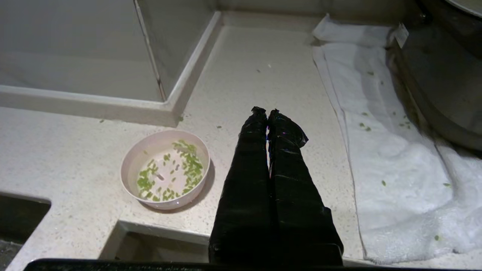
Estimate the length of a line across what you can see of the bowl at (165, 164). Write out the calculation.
True size ≈ 11.8 cm
Edges: (153, 207), (176, 130)
Size in the image = √((176 − 153)² + (207 − 130)²) = 80 px
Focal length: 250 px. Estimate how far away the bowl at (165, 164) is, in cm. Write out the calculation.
Depth = focal length × true size / size in the image = 250 × 11.8 / 80 = 36.9 cm
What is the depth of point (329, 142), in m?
0.418
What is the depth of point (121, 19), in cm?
31.9
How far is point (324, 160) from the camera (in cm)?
39.2
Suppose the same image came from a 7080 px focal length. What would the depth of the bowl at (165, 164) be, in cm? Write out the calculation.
Depth = focal length × true size / size in the image = 7080 × 11.8 / 80 = 1044.3 cm
